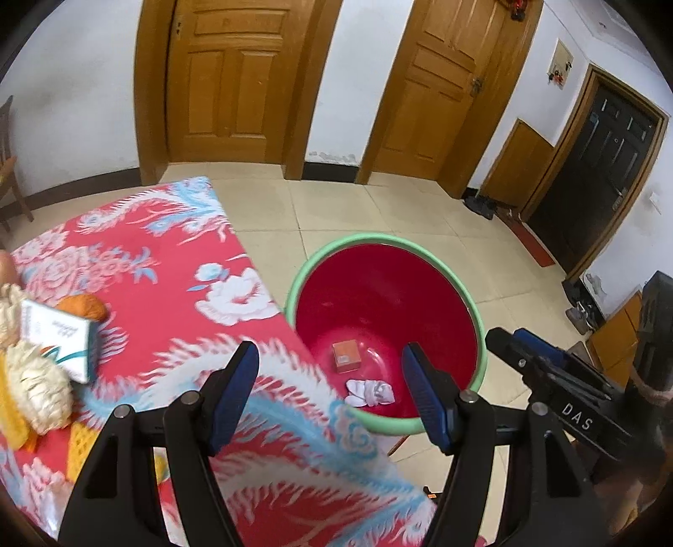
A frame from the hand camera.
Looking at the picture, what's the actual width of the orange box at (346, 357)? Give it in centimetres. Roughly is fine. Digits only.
5
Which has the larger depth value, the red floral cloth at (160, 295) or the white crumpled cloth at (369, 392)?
white crumpled cloth
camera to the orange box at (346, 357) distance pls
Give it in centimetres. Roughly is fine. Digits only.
44
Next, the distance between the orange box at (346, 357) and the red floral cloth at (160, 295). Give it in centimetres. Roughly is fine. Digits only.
33
